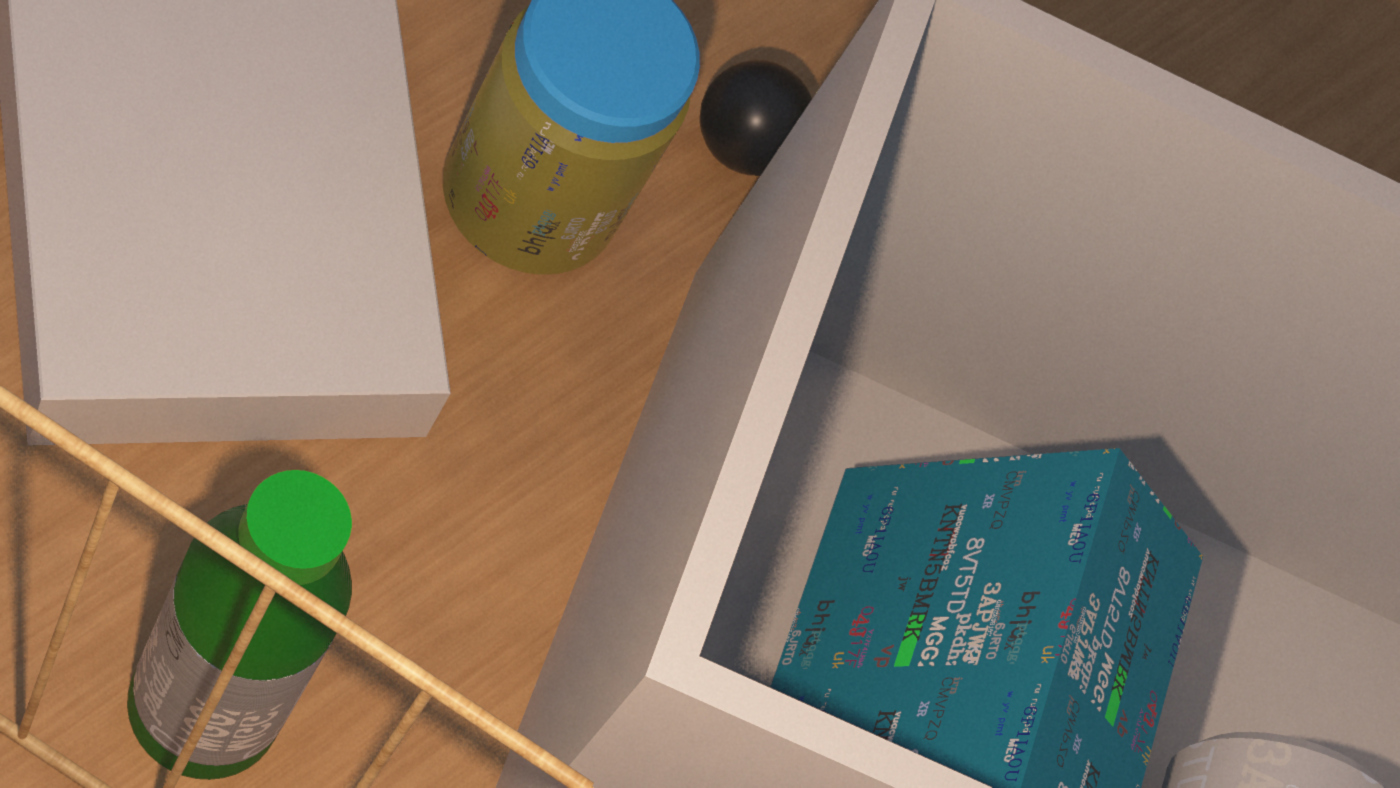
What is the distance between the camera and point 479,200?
3.572 feet

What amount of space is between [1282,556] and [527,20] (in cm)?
35.0

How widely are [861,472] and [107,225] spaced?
0.268 metres

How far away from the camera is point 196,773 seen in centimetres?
99.8

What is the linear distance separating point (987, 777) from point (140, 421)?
302 mm

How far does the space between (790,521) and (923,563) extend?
3.50 inches

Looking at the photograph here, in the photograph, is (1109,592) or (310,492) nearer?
(310,492)

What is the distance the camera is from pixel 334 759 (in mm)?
1019

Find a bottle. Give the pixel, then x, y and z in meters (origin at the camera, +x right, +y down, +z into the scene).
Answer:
(215,616), at (-0.140, 0.064, 0.901)

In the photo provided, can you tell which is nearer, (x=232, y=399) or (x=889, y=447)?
(x=232, y=399)

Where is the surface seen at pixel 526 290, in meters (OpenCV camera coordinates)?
(-0.062, -0.037, 1.116)

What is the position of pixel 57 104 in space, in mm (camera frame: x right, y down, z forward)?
(-216, -97, 1047)

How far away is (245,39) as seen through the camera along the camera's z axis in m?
1.080

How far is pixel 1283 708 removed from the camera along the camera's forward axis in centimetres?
113.6

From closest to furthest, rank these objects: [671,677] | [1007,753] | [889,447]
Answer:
[671,677]
[1007,753]
[889,447]

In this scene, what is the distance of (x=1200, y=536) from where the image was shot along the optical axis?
1.156 m

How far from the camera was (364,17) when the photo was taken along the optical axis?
1.098 metres

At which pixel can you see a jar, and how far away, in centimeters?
(569, 129), 103.2 centimeters

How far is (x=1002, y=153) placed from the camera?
3.293 feet
